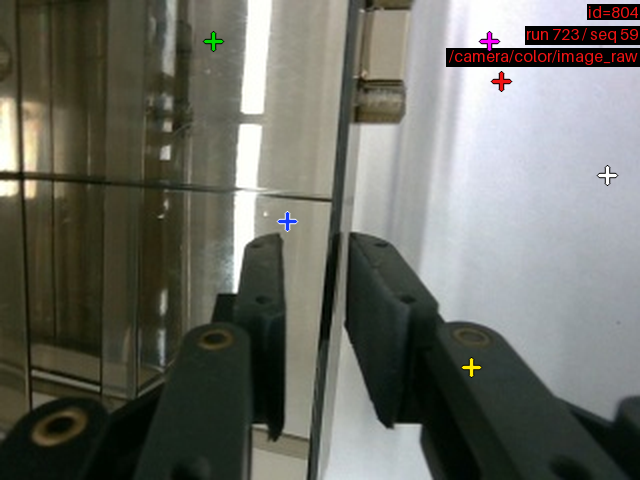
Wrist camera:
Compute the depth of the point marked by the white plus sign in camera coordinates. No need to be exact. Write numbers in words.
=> thirteen centimetres
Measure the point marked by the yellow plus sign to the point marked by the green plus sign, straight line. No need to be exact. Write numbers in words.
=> fourteen centimetres
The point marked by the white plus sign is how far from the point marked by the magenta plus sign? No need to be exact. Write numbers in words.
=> five centimetres
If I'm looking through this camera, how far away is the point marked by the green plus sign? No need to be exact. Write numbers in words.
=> sixteen centimetres
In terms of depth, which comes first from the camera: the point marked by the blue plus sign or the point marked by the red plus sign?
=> the point marked by the red plus sign
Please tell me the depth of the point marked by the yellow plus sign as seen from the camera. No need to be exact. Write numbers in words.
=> six centimetres
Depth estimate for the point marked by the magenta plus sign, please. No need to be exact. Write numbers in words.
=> fourteen centimetres
